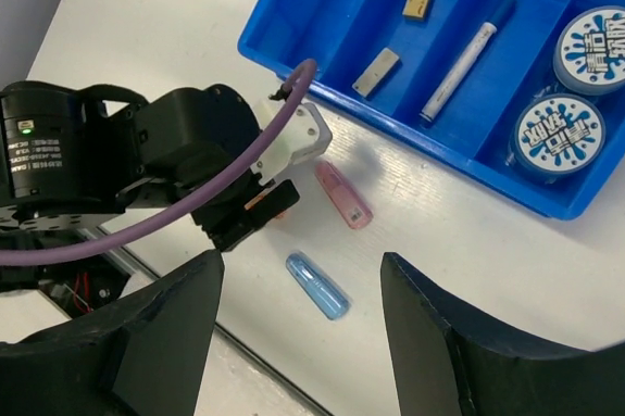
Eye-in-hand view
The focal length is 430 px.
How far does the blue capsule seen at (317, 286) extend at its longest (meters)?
0.089 meters
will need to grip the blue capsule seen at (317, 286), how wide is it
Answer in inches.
1.2 inches
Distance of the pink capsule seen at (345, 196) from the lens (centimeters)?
45.4 centimeters
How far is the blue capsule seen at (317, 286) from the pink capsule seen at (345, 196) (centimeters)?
10.1 centimeters
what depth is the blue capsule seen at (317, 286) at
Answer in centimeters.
46.0 centimeters
